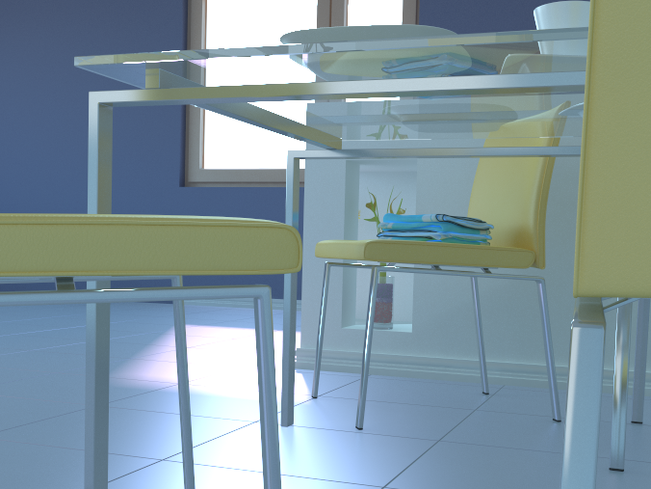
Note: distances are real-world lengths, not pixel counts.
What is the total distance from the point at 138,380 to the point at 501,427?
1.00 m

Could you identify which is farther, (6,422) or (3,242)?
(6,422)

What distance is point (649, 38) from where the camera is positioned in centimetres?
57

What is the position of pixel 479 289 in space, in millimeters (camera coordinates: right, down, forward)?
(428, 126, 2362)

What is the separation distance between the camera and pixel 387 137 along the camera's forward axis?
166 cm

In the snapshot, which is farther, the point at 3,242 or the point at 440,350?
the point at 440,350

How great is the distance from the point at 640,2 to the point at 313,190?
1.99 m

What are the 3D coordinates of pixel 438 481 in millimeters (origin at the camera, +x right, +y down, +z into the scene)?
(178, 372, 1317)

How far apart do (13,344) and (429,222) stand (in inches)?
70.2

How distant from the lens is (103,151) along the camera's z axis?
1.13m

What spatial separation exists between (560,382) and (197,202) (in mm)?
3309

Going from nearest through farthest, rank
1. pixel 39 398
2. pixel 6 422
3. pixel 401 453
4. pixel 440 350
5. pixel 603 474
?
pixel 603 474
pixel 401 453
pixel 6 422
pixel 39 398
pixel 440 350

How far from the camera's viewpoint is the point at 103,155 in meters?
1.13

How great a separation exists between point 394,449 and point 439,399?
1.84 feet

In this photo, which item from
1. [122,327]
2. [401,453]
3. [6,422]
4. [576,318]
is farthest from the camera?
[122,327]

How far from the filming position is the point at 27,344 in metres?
2.99

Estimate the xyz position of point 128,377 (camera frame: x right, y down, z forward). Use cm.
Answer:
(-53, 36, 230)

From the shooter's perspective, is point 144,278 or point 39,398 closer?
point 144,278

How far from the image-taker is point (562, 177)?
2285mm

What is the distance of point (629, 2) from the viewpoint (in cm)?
57

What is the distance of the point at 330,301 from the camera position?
252 cm

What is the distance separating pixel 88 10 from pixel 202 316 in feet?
7.61

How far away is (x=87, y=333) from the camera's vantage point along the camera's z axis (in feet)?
3.68
